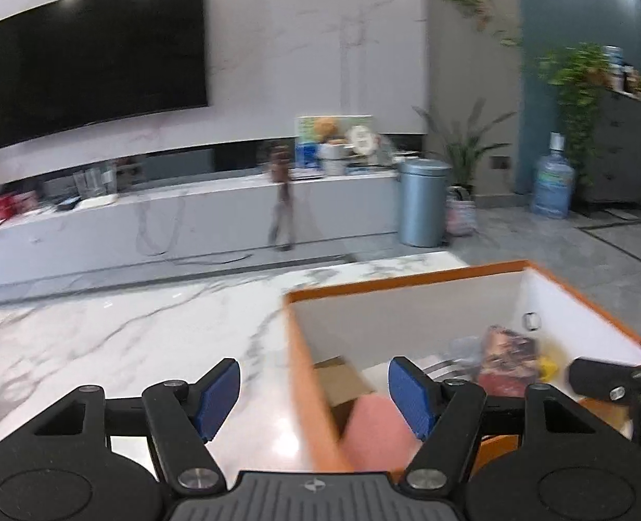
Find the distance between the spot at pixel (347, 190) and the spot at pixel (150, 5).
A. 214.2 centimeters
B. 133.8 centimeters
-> B.
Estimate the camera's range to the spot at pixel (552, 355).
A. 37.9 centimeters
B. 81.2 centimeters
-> A.
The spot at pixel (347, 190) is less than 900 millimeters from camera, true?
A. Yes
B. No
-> B.
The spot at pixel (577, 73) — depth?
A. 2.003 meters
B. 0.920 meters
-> A.
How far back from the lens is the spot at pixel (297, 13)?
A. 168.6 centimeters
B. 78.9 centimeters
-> A.
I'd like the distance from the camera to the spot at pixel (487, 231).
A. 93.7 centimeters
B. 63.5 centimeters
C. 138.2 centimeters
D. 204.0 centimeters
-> D.
